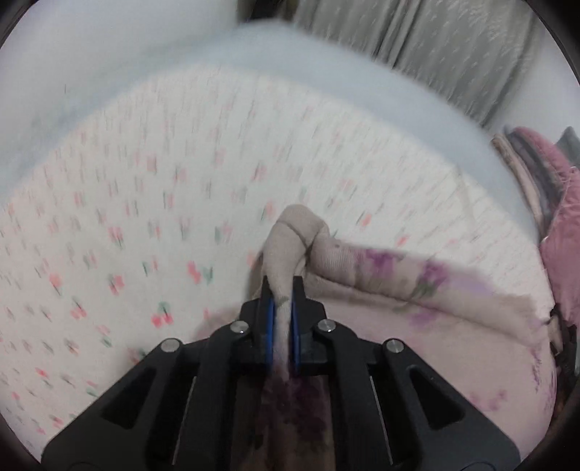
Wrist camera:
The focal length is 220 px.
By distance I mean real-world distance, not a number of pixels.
measured distance the point at (158, 61) to the point at (344, 342):
53.7 centimetres
measured distance the point at (173, 340) to the point at (378, 162):
25.7 centimetres
measured distance the point at (289, 38) to the point at (430, 73):
168.1 centimetres
